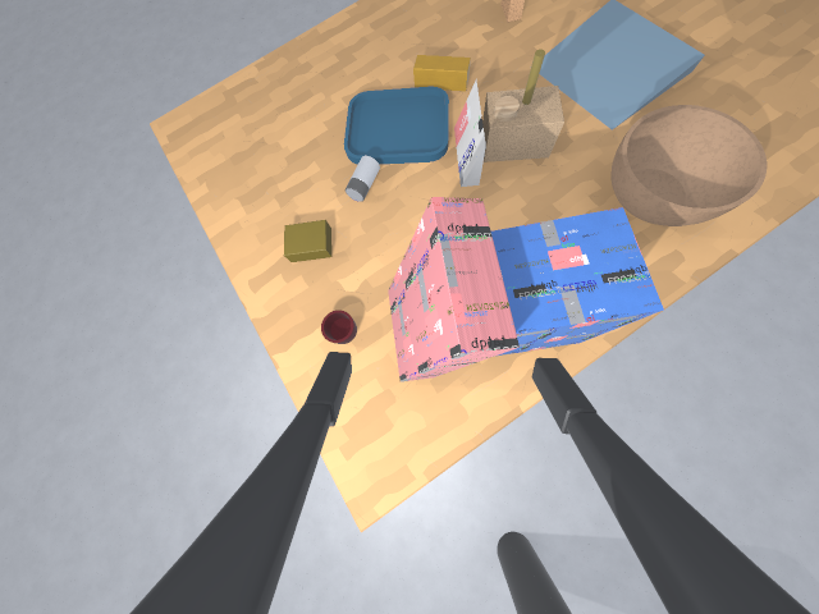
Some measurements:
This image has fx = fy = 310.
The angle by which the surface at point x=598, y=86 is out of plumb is 81 deg.
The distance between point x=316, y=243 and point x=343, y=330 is 0.108 meters.
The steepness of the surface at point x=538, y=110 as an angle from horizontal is 0 deg.
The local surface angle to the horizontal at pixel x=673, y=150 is 54 deg.
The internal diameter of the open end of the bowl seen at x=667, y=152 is 0.116 meters.
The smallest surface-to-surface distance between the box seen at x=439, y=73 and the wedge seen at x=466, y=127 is 0.059 meters.
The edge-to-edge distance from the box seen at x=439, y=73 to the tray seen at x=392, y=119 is 0.009 meters.
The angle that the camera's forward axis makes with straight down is 17 deg.
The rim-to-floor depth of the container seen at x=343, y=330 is 0.017 meters.
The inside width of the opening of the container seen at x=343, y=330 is 0.030 meters.
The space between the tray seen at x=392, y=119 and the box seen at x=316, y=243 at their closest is 0.099 meters.
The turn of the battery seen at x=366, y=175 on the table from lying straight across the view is 67 deg.
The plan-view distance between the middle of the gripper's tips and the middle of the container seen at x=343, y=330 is 0.127 meters.
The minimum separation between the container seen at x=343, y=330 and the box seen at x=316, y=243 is 0.076 meters.
